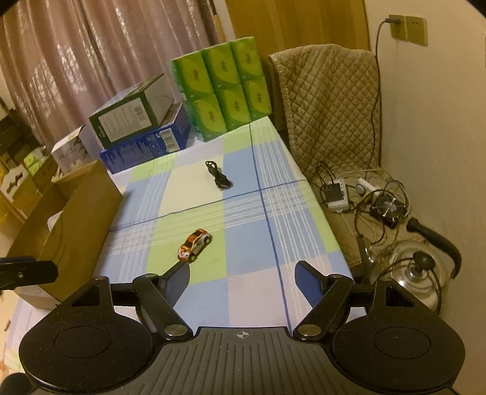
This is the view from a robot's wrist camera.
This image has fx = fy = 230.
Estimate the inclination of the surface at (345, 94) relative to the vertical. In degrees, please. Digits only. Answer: 8
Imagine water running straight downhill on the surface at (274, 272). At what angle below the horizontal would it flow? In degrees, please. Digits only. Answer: 0
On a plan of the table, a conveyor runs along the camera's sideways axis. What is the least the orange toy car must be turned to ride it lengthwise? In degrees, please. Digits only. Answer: 55
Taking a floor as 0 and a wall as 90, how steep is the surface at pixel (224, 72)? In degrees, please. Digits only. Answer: 90
